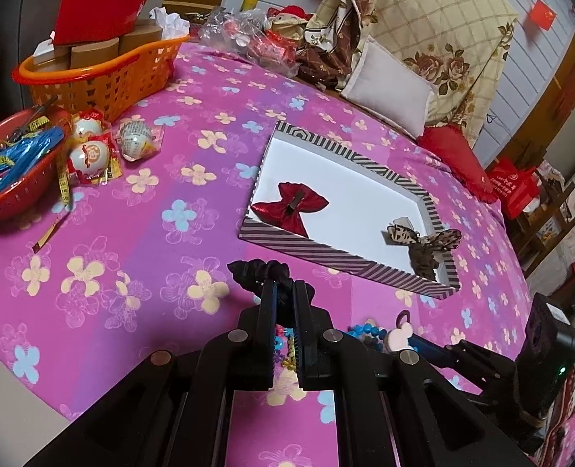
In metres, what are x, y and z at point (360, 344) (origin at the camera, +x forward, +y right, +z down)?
(0.076, 0.025, 0.038)

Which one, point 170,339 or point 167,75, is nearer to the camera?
point 170,339

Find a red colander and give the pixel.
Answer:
(15, 176)

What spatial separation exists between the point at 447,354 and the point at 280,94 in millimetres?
612

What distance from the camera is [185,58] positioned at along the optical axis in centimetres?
47.7

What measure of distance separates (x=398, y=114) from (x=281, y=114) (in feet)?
2.16

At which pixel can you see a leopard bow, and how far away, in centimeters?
[422, 244], 35.8 centimeters

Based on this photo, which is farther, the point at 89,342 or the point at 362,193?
the point at 362,193

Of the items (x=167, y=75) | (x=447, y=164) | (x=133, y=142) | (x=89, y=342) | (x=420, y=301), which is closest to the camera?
(x=89, y=342)

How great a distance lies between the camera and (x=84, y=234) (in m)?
0.19

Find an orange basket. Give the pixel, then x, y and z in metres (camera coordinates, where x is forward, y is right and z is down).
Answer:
(100, 75), at (0.184, -0.220, -0.186)

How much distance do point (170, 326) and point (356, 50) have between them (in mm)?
1149

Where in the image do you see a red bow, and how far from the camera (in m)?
(291, 206), 0.283 m

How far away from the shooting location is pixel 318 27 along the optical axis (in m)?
0.76

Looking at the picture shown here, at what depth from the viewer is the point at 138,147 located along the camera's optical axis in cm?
24.5

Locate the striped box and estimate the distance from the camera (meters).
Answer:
(297, 244), 0.256 meters

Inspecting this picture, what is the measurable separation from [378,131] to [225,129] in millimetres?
455

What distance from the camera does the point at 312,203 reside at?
318mm

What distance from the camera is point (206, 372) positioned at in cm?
6.1

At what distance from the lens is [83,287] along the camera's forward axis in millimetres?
164

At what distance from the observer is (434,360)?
17.5 centimetres

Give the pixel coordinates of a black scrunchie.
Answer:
[259,274]

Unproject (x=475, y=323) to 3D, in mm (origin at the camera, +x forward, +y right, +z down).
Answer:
(331, 341, 164)
